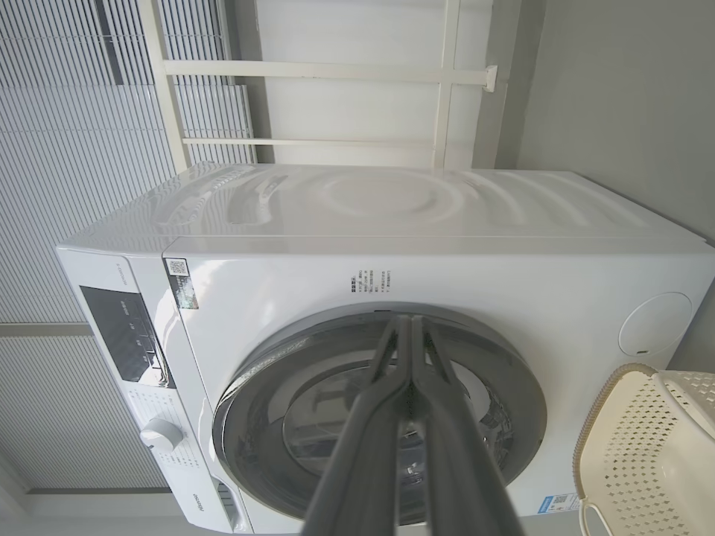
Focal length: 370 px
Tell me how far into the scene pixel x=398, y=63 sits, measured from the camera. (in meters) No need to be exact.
~1.17 m.
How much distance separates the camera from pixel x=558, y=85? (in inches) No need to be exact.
~35 in.
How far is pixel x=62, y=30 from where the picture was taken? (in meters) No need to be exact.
~1.22 m.
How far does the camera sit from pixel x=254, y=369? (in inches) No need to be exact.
~18 in.
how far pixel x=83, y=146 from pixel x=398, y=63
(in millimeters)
~1093 mm.
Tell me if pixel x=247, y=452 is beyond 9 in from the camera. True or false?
True.
